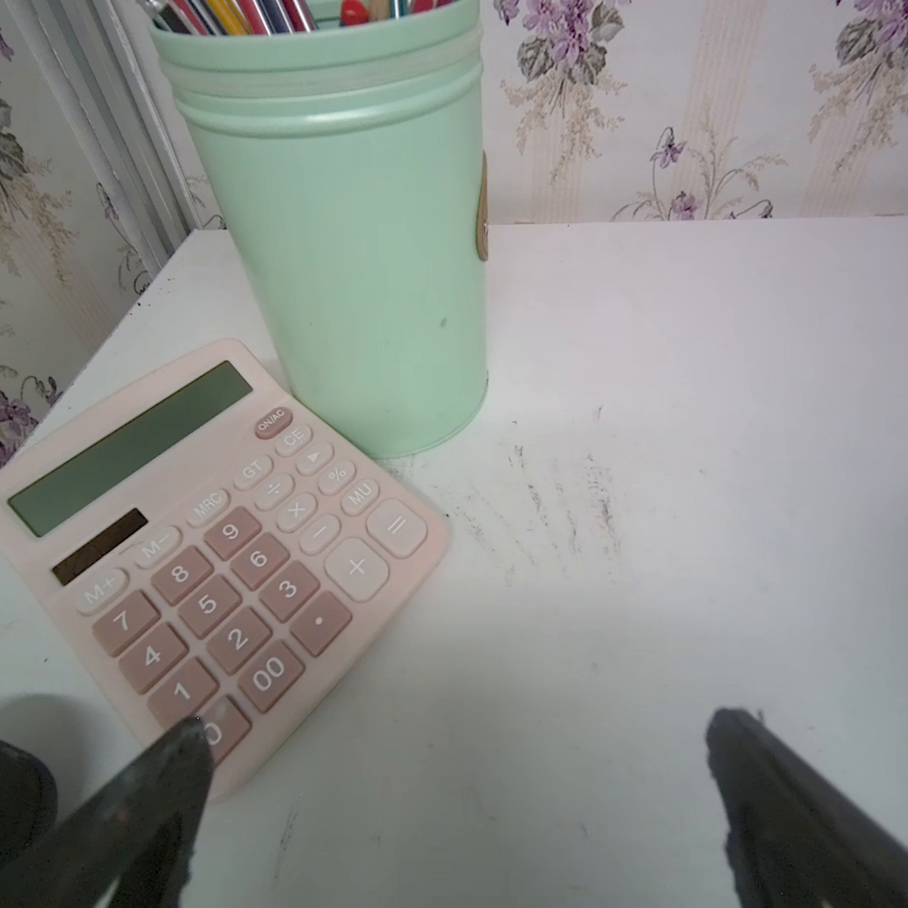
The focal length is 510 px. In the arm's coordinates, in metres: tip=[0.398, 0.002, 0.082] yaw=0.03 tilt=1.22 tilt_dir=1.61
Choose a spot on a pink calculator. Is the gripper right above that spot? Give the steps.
Pink calculator: at (219, 550)
Where the gripper would land: (473, 815)
Gap right in the picture ≈ -0.092 m
Gap up in the picture ≈ 0.074 m
Picture right, in the arm's axes = (cos(yaw), sin(yaw)) = (cos(0.03), sin(0.03)) = (1.000, 0.030)
Picture up, in the arm's axes = (-sin(yaw), cos(yaw)) = (-0.030, 1.000)
Move = gap right × picture right + gap up × picture up = -0.092 × (1.000, 0.030) + 0.074 × (-0.030, 1.000) = (-0.094, 0.071) m
Goal = tip + move = (0.398, 0.002) + (-0.094, 0.071) = (0.304, 0.073) m
Length of the move = √((-0.094)² + 0.071²) = 0.118 m
Lined up (within 0.02 m)? 0.118 ≥ 0.02, so no
